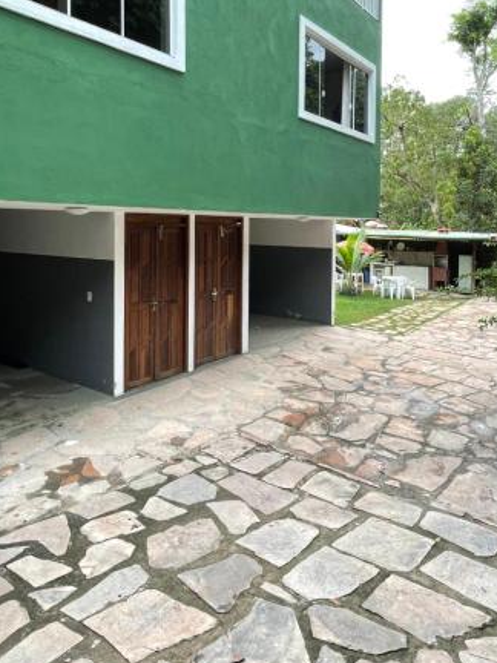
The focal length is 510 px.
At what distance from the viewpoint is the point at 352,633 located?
3.21 meters

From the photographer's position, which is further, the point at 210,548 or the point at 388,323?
the point at 388,323

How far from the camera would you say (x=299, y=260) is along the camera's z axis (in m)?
12.4

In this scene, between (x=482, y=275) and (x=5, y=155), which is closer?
(x=5, y=155)

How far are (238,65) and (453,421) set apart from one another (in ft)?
17.6

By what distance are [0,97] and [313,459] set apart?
4.36 m

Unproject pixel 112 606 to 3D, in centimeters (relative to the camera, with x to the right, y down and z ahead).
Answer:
(-79, 159, 349)

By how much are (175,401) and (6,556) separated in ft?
11.1

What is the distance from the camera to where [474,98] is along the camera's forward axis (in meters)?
24.0

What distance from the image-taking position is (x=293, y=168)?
7.78 m

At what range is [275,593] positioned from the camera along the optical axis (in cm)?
355

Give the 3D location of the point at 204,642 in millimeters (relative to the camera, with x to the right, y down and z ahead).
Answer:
(-217, 1659, 3197)

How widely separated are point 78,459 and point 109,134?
322 cm

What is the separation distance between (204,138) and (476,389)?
5.36 m

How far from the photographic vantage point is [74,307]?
24.9ft

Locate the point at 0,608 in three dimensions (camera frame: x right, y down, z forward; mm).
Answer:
(-1441, 1581, 3510)

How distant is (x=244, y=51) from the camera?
21.1 feet

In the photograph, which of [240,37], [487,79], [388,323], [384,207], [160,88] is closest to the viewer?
[160,88]

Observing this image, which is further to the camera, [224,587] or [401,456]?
[401,456]

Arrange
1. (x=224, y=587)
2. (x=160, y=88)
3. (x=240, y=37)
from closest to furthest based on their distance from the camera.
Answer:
(x=224, y=587) < (x=160, y=88) < (x=240, y=37)

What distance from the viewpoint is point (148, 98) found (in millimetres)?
5219

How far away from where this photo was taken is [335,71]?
356 inches

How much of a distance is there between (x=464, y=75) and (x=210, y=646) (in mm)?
27982
